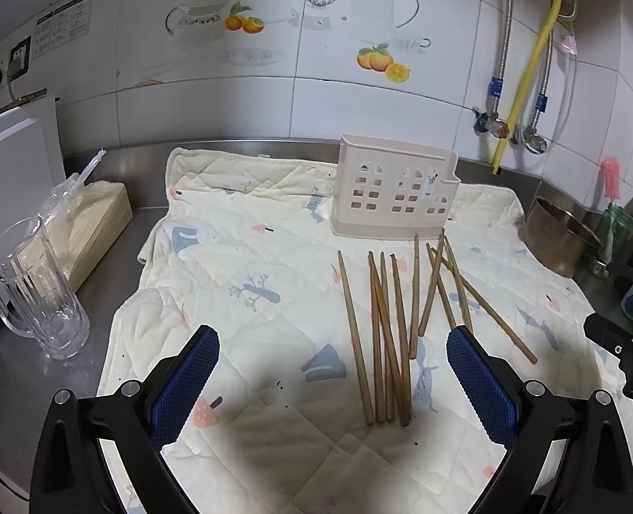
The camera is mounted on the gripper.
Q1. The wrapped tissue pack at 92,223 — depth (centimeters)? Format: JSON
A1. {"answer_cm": 31.6}

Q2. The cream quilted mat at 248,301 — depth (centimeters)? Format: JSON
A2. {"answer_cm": 30.4}

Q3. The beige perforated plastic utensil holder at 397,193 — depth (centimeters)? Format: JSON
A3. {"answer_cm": 38.8}

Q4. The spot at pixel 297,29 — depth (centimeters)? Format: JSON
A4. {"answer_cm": 34.5}

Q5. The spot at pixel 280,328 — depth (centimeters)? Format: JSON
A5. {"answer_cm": 27.8}

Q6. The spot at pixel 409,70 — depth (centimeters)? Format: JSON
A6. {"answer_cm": 40.5}

